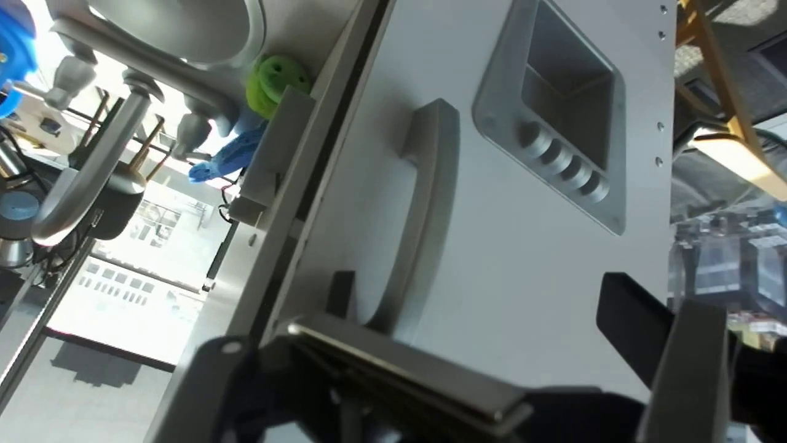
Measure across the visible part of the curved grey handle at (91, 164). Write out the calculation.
Physical size ≈ 15.4 cm
Edge pixels: (40, 244), (140, 90)
Apparent size = sqrt((140 - 40)^2 + (244 - 90)^2) = 184 px
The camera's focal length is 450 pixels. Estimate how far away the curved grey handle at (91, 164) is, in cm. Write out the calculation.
Distance from the camera = focal length * physical size / apparent size = 450 * 15.4 / 184 = 37.7 cm
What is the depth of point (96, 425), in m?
2.95
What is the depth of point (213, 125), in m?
0.43
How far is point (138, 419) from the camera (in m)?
3.07
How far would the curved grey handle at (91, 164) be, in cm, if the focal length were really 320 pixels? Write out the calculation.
Distance from the camera = focal length * physical size / apparent size = 320 * 15.4 / 184 = 26.8 cm
